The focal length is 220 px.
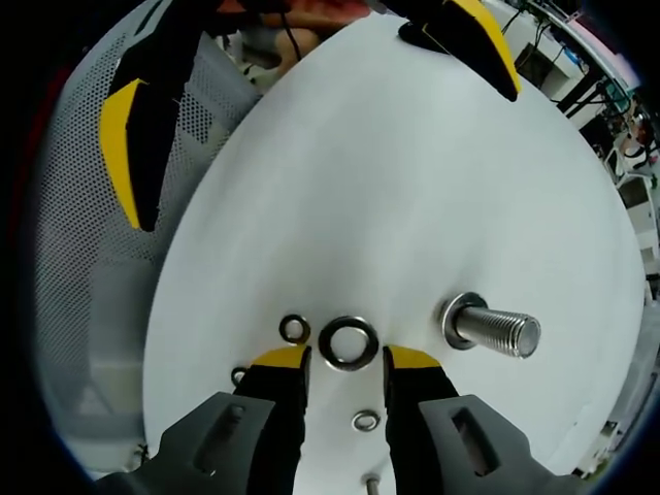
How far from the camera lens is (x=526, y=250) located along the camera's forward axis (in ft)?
0.427

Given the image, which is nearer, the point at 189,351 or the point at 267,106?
the point at 189,351

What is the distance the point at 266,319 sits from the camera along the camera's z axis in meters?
0.127

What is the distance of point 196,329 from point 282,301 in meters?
0.072

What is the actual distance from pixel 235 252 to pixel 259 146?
81 millimetres

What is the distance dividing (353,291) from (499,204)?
0.437ft

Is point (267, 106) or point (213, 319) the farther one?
point (267, 106)

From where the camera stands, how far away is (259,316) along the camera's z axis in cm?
12.8

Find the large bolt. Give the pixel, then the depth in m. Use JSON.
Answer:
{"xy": [491, 328], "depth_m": 0.078}

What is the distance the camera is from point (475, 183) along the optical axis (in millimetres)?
138

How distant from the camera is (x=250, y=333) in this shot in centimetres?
12.6

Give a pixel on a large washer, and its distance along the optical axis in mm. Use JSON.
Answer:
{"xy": [349, 342], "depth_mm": 125}

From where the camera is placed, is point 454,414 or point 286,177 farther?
point 286,177

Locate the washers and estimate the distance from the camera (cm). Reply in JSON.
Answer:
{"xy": [285, 331], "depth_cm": 12.6}

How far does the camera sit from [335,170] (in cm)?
14.0

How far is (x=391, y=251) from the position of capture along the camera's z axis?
5.19 inches

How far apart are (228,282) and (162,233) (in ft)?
0.313

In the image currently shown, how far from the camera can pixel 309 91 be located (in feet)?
0.499

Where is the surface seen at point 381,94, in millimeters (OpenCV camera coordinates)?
(37, -136, 150)

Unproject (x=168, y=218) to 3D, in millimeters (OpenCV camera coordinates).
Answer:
(-150, -31, 150)
